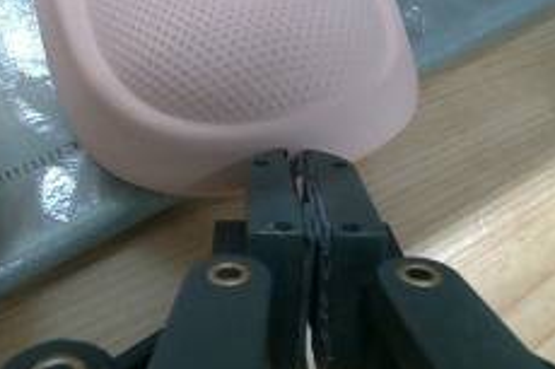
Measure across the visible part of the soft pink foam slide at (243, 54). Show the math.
Real span ≈ 8.7 cm
Edge pixels: (49, 54), (411, 54)
Span in the image = 411 − 49 = 362 px
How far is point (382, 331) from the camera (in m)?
0.070
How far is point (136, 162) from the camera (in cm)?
11.7
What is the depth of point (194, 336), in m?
0.061
